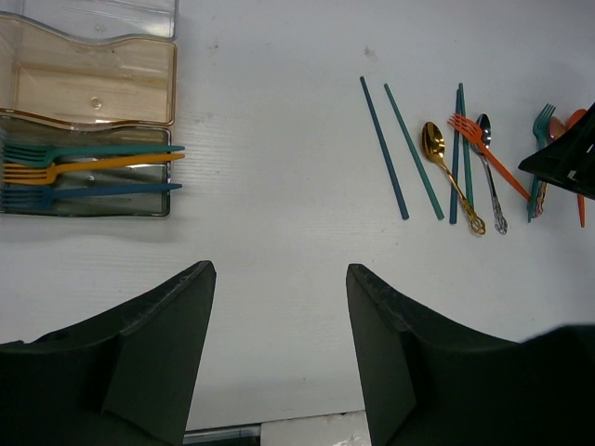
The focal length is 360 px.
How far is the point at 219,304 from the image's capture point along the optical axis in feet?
1.254

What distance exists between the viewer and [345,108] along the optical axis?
0.441m

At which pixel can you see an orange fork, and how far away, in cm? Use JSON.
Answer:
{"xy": [488, 153], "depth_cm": 48.6}

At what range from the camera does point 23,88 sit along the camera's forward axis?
347 mm

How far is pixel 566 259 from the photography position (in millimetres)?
517

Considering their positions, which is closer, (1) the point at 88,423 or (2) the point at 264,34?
(1) the point at 88,423

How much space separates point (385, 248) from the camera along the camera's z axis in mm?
440

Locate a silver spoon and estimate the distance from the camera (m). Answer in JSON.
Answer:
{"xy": [491, 177], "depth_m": 0.488}

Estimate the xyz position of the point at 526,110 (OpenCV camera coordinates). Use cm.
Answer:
(33.7, -17.2, 52.0)

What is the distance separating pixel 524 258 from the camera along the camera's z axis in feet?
1.628

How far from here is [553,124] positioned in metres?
0.521

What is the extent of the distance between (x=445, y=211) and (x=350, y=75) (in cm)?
21.1

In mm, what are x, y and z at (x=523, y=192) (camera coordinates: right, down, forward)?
(322, -50, 503)

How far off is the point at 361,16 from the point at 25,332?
51.2 cm

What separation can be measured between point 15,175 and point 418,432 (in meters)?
0.396

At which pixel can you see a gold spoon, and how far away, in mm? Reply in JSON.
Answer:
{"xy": [451, 177], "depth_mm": 468}

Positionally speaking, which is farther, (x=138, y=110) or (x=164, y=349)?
(x=138, y=110)

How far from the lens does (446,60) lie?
1.604 feet

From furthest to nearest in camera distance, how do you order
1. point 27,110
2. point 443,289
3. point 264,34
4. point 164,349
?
point 443,289
point 264,34
point 27,110
point 164,349

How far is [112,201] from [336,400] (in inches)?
12.62

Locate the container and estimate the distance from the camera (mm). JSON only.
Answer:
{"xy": [88, 70], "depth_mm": 360}
